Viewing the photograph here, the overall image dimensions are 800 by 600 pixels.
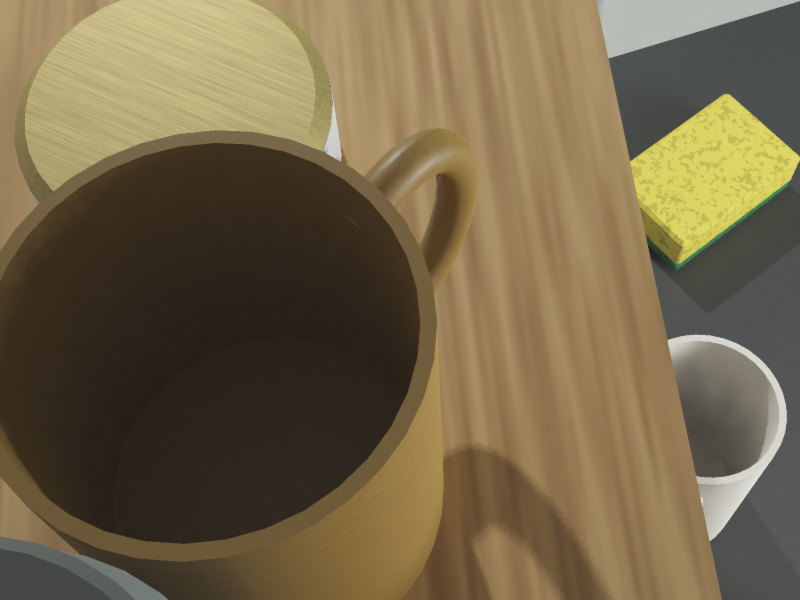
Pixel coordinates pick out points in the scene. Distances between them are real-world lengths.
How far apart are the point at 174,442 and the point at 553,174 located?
0.129 meters

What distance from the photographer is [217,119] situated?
0.314 m

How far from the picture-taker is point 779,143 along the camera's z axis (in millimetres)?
673

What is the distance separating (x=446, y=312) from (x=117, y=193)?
111mm

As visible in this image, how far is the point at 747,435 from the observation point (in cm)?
56.7

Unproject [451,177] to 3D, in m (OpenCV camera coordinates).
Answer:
(0.011, -0.027, 0.268)

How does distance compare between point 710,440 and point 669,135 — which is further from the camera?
point 669,135

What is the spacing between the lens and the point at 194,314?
29.6cm

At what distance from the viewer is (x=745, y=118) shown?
26.83 inches

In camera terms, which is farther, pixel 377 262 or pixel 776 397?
pixel 776 397

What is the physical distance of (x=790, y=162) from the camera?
0.667m

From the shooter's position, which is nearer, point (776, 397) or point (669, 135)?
point (776, 397)

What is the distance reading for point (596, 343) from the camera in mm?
319

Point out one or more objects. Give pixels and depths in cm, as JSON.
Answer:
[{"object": "sponge", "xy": [708, 178], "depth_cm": 66.5}]

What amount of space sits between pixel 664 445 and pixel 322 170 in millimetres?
125

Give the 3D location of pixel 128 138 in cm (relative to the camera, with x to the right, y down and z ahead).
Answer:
(-7.0, -4.2, 31.3)

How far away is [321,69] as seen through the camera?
32.3 centimetres

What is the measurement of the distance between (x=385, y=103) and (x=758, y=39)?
1.503 feet
